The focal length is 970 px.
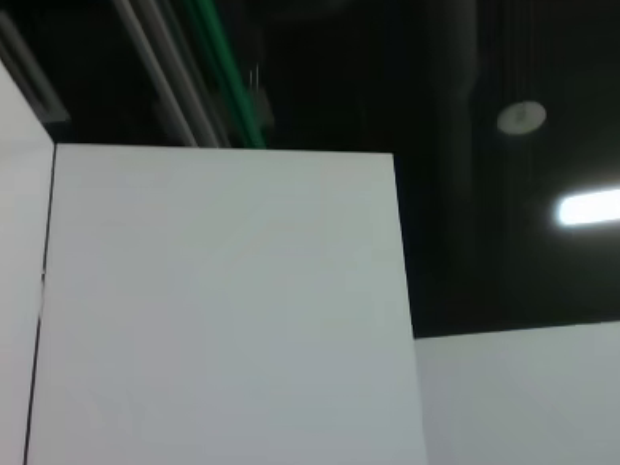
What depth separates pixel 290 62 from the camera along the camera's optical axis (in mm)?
3488

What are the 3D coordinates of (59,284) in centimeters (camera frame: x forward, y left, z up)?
(104.0, 26.2, -5.5)

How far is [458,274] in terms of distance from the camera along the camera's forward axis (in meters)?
4.498

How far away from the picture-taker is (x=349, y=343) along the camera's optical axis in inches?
40.07

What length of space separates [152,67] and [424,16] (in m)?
0.935

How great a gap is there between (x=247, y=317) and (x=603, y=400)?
665 millimetres

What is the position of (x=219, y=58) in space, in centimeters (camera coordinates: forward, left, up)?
(296.8, 27.3, 52.8)

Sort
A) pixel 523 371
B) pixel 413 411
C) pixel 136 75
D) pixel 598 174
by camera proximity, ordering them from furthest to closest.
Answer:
pixel 598 174
pixel 136 75
pixel 523 371
pixel 413 411

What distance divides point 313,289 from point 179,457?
23.0cm

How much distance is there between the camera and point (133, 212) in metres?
1.094

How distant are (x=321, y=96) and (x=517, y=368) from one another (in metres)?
2.296

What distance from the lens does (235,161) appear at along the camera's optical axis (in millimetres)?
1139

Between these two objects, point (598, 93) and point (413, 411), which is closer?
point (413, 411)

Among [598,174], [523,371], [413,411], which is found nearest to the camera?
[413,411]

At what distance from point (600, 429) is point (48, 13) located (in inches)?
82.32

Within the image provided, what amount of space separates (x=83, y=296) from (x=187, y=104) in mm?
2097

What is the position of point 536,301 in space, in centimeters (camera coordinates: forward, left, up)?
(433.7, -102.2, -31.4)

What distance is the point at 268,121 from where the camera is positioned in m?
3.708

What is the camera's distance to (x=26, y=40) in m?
2.994

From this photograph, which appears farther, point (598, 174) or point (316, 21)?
point (598, 174)

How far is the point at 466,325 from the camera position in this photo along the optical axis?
440.0cm

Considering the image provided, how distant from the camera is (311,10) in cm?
315.5

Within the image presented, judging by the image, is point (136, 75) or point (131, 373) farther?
point (136, 75)
